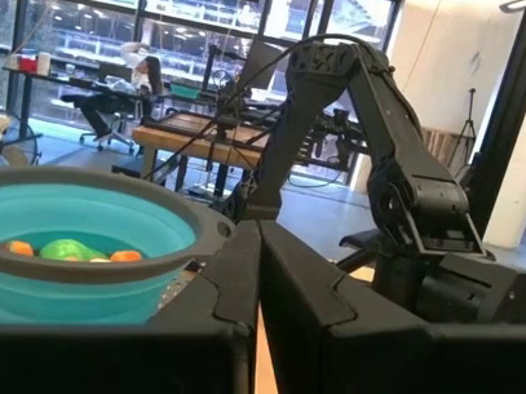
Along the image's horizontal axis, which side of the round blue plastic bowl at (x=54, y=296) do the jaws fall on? right
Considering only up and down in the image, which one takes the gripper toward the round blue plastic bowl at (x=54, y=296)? down
